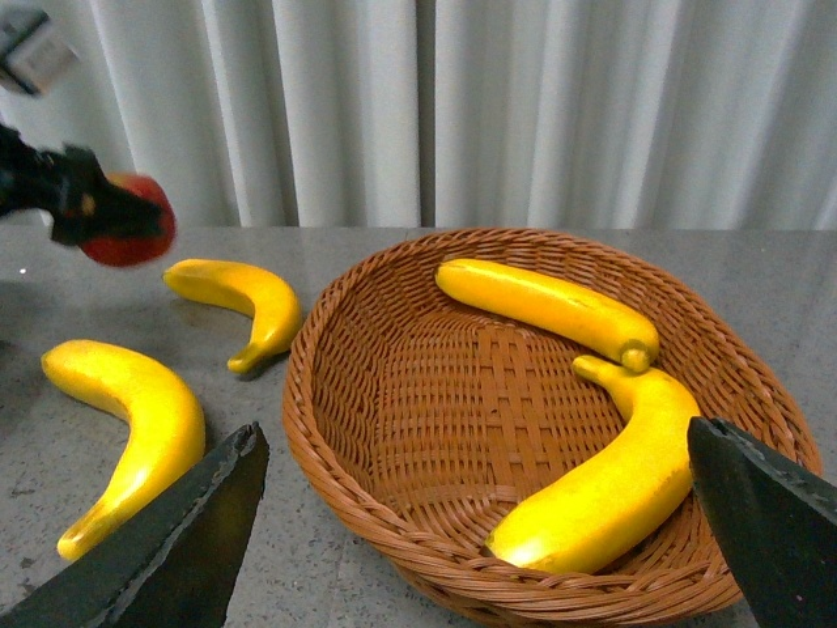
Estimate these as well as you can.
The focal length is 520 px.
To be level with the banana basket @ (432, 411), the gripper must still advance 183 millimeters.
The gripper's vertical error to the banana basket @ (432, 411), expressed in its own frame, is 147 millimeters down.
